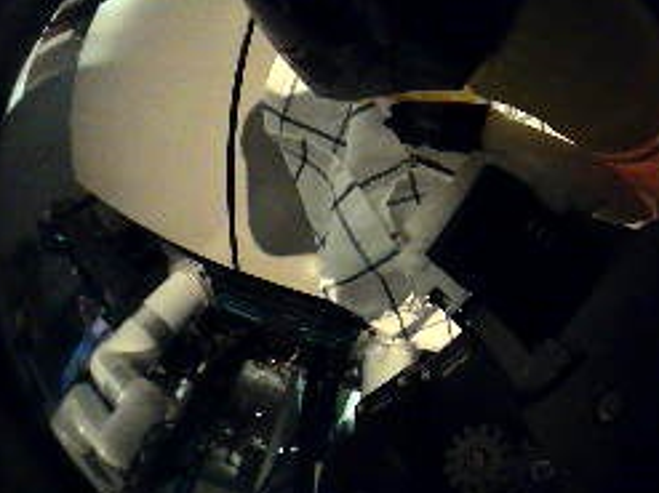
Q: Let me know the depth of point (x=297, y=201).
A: 213 millimetres
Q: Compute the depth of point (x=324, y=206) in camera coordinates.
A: 188 millimetres
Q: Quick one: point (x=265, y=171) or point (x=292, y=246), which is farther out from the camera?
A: Point (x=292, y=246)
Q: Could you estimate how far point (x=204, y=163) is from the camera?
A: 220 millimetres
